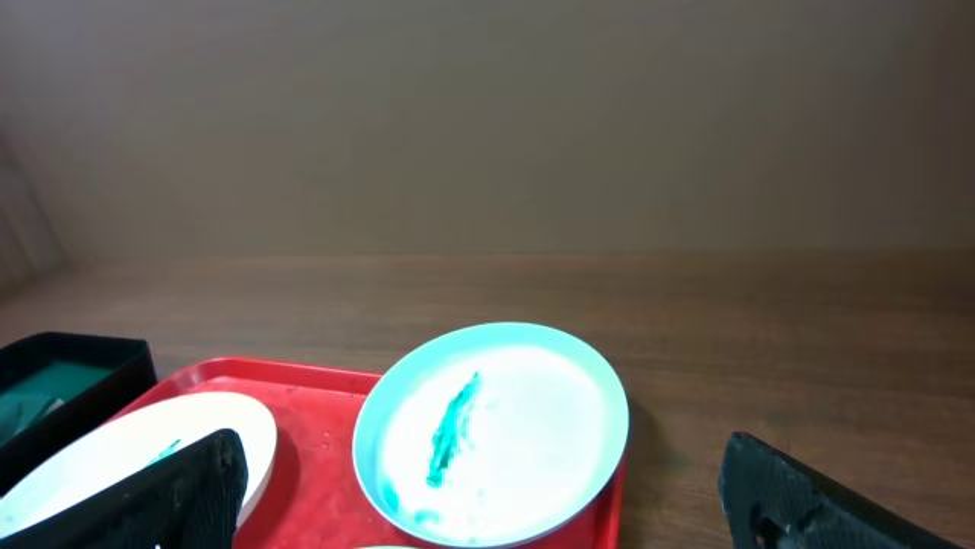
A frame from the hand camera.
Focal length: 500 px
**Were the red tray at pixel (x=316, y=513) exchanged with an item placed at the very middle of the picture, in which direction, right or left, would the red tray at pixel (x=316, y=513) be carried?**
right

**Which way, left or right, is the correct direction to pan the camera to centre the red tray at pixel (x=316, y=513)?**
left

